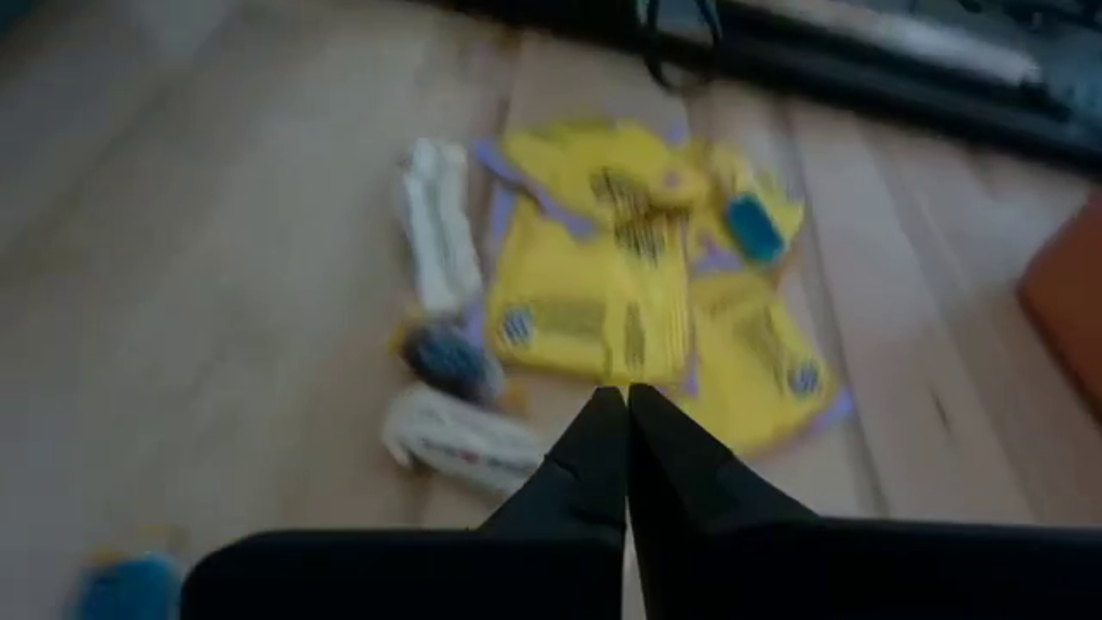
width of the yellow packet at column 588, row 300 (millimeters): 69
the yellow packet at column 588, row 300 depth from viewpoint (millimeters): 190
